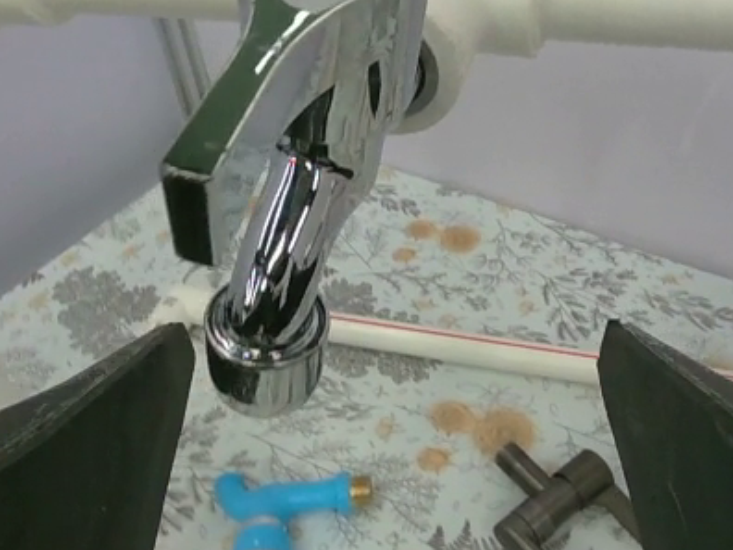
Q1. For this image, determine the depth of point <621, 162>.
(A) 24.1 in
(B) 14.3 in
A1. (A)

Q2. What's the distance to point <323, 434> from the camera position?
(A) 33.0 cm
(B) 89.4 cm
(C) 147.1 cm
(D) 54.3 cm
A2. (D)

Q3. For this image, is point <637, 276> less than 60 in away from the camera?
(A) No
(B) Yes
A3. (B)

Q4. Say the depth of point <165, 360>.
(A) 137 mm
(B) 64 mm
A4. (A)

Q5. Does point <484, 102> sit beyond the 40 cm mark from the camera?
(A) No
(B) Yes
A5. (B)

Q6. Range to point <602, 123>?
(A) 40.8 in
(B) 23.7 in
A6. (B)

